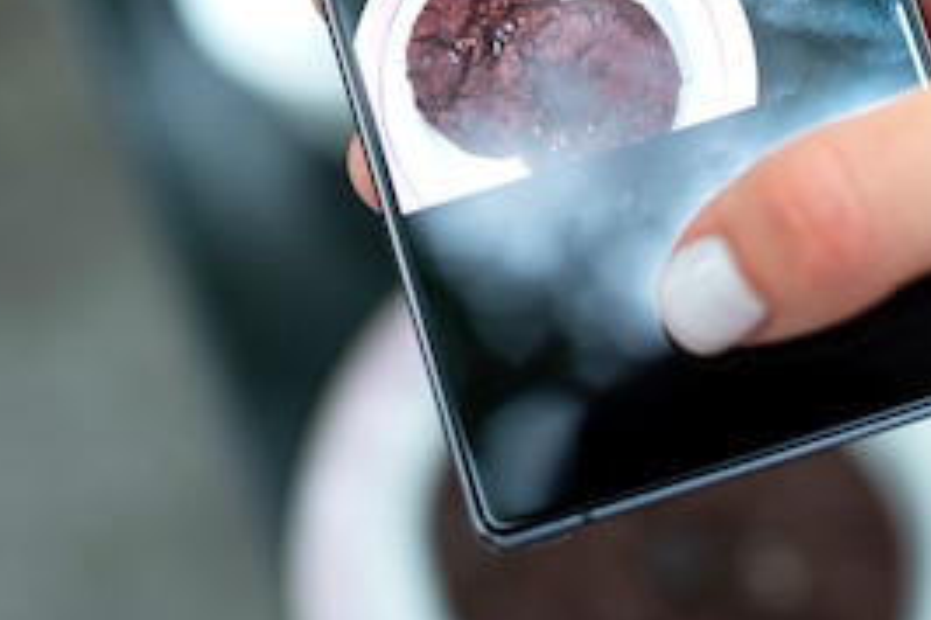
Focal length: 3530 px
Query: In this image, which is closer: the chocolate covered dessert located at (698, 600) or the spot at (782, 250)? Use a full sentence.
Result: From the camera's viewpoint, the closer of the chocolate covered dessert located at (698, 600) and the spot at (782, 250) is the spot at (782, 250).
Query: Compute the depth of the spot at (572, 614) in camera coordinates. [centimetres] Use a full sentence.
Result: The camera is separated from the spot at (572, 614) by 64.6 centimeters.
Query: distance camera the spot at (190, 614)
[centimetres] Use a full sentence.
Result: In this image, the depth of the spot at (190, 614) is roughly 87.5 centimeters.
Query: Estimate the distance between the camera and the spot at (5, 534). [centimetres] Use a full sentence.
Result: The spot at (5, 534) lies at roughly 88.6 centimeters from the camera.
